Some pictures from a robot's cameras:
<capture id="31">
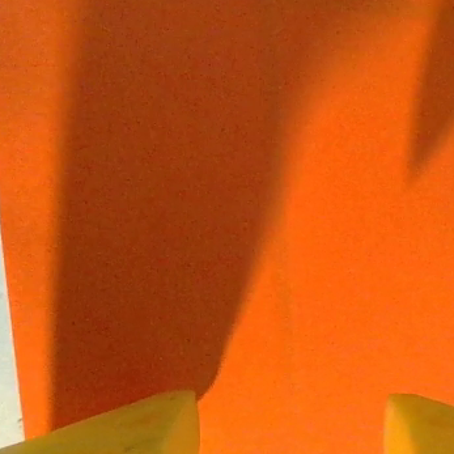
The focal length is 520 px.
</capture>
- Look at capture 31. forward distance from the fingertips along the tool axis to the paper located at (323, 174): 35 mm.
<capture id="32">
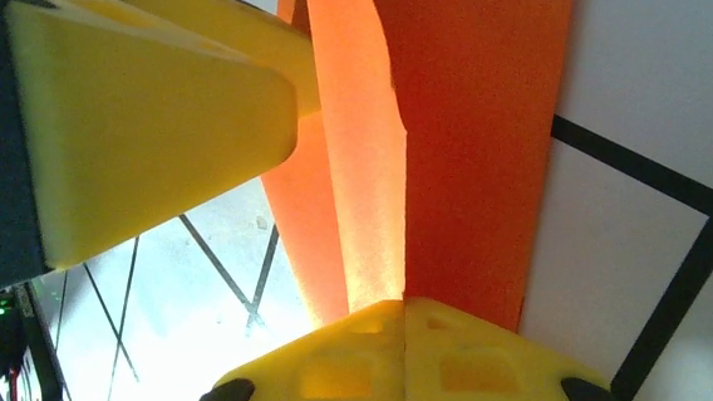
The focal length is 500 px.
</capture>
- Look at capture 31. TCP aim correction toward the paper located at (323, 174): Right 7 mm / up 34 mm.
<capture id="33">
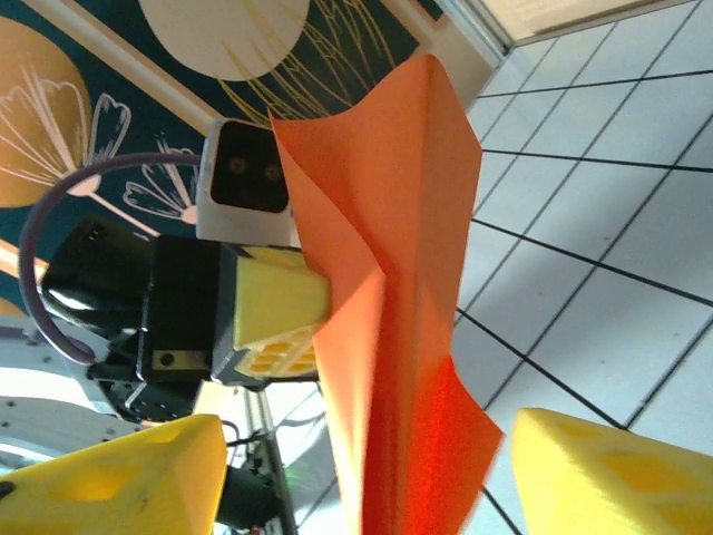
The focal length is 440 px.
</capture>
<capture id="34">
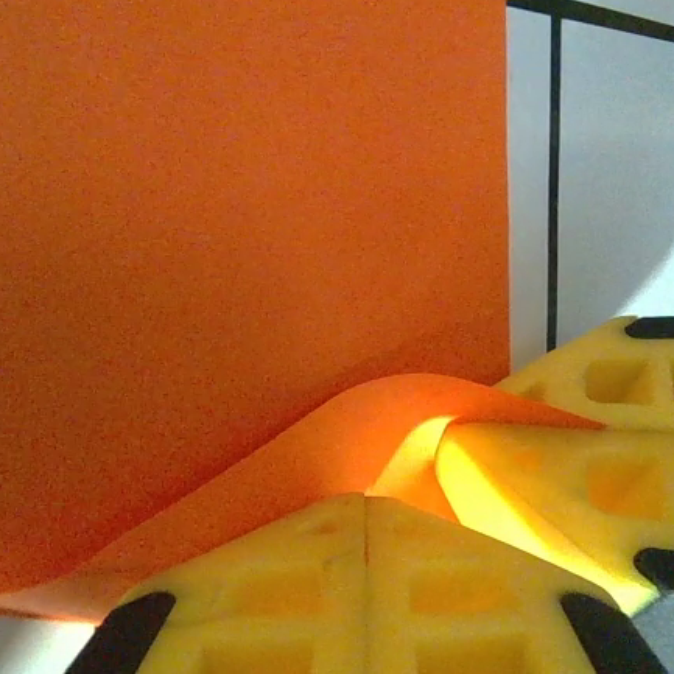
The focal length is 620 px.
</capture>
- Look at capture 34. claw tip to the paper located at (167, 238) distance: 52 mm.
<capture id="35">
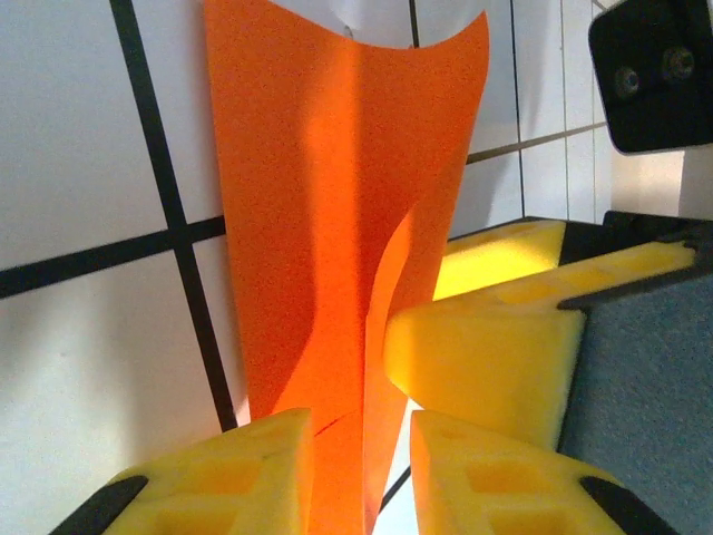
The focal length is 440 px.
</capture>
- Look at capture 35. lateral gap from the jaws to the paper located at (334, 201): Left 7 mm.
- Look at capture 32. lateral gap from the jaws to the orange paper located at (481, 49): Right 15 mm.
